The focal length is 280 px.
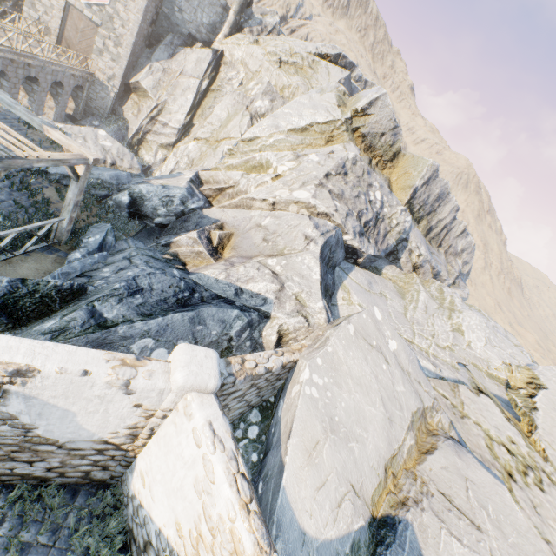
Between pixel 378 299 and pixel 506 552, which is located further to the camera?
pixel 378 299

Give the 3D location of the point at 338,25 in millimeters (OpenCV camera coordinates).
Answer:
(15692, -65589, 72250)

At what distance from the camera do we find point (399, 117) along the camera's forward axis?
72.4 meters

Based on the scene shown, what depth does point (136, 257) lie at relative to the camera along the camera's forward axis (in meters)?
8.16

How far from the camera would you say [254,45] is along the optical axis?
2622 centimetres

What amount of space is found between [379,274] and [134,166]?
14.9 metres

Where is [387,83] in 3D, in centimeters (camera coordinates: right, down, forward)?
(3125, -5522, 7906)

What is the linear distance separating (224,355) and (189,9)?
118 ft

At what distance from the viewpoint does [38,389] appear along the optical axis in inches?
131

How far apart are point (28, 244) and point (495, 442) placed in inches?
530

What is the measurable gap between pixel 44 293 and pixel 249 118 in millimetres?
20547

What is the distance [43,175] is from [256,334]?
1025cm

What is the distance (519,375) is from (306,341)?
28.8 ft

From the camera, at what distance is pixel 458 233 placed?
24.8 metres

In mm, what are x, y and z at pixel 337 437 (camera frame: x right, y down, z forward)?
(1053, 2820, 4918)

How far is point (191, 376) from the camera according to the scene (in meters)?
3.90

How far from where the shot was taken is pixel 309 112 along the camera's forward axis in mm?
20391

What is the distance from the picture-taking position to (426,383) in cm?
683

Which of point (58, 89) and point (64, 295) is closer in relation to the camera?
point (64, 295)

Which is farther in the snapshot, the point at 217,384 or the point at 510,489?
the point at 510,489

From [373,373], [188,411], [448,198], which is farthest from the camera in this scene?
[448,198]

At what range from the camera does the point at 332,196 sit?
12266 mm

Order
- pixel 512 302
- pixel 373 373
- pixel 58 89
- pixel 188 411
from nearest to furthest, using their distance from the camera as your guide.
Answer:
pixel 188 411
pixel 373 373
pixel 58 89
pixel 512 302
